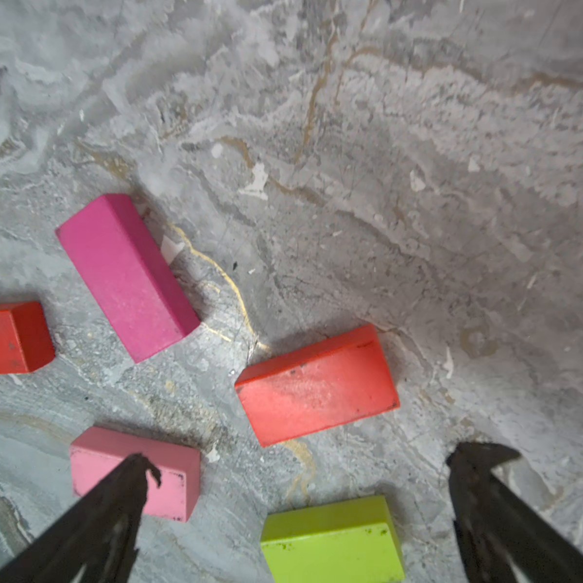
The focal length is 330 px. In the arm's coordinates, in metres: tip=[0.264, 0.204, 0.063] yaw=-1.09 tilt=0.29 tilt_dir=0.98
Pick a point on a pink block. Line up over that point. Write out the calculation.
Pink block: at (110, 246)
Going straight down, the gripper lands at: (315, 406)
Error right in the image ≈ -0.078 m
Error up in the image ≈ 0.058 m
Image right, in the arm's axes = (cos(yaw), sin(yaw)) = (cos(-1.09), sin(-1.09)) = (0.462, -0.887)
Image up, in the arm's axes = (-sin(yaw), cos(yaw)) = (0.887, 0.462)
Move = error right × image right + error up × image up = -0.078 × (0.462, -0.887) + 0.058 × (0.887, 0.462) = (0.015, 0.096) m
New position = tip + move = (0.264, 0.204) + (0.015, 0.096) = (0.279, 0.300) m
Length of the move = √(0.015² + 0.096²) = 0.097 m
Lined up before moving (within 0.02 m)? 0.097 ≥ 0.02, so no
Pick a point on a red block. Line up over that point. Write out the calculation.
Red block: at (320, 387)
Going straight down, the gripper lands at: (315, 406)
Error right in the image ≈ 0.002 m
Error up in the image ≈ 0.008 m
Image right, in the arm's axes = (cos(yaw), sin(yaw)) = (cos(-1.09), sin(-1.09)) = (0.462, -0.887)
Image up, in the arm's axes = (-sin(yaw), cos(yaw)) = (0.887, 0.462)
Move = error right × image right + error up × image up = 0.002 × (0.462, -0.887) + 0.008 × (0.887, 0.462) = (0.008, 0.002) m
New position = tip + move = (0.264, 0.204) + (0.008, 0.002) = (0.272, 0.206) m
Length of the move = √(0.008² + 0.002²) = 0.008 m
Lined up before moving (within 0.02 m)? 0.008 < 0.02, so yes
